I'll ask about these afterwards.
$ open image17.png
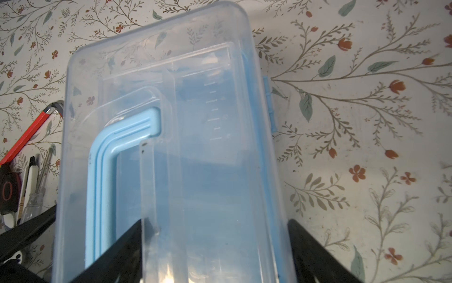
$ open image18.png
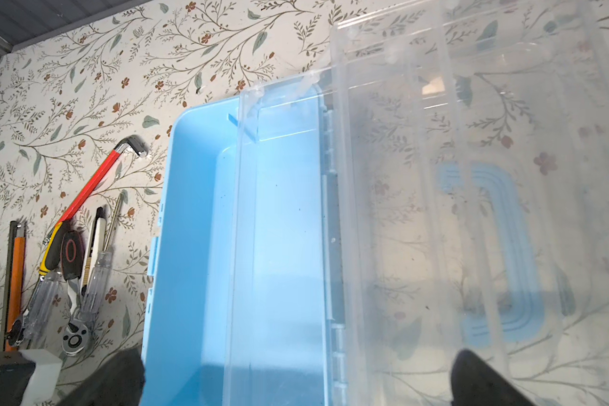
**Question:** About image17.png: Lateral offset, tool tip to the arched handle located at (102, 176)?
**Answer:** 0.07 meters left.

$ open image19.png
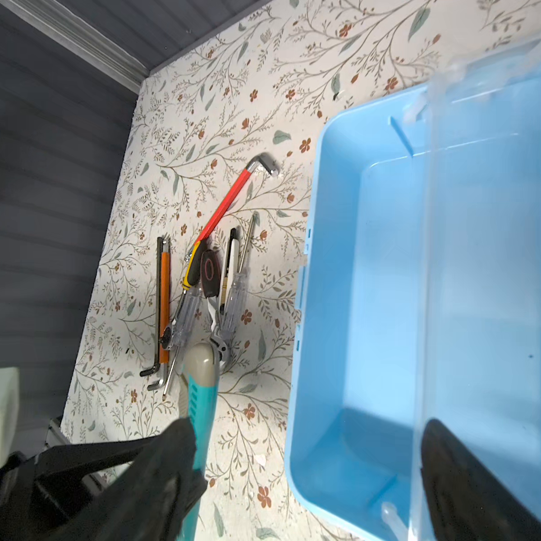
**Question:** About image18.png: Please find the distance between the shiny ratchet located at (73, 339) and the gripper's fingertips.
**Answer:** ~0.37 meters.

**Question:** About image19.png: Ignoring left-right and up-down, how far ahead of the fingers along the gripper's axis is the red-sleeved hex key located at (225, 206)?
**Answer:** ~0.34 meters.

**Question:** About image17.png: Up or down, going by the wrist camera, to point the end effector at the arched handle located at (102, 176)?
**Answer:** Up.

